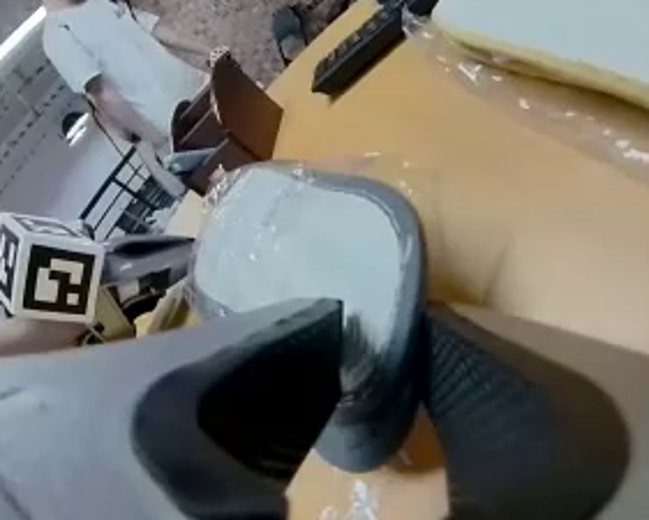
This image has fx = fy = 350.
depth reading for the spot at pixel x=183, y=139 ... 429 mm.
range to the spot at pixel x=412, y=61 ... 268 mm.
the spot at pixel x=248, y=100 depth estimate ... 435 mm.
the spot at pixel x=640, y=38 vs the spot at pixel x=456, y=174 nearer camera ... The spot at pixel x=640, y=38.
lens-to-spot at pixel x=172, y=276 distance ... 355 mm.
